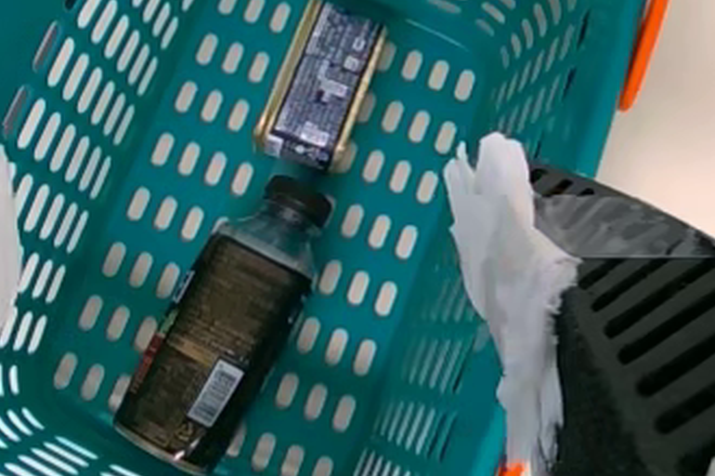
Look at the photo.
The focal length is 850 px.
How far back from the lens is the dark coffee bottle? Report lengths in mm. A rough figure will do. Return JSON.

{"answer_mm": 441}

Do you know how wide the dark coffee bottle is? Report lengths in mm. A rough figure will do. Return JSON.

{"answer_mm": 59}

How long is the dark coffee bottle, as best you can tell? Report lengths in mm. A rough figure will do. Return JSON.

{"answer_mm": 166}

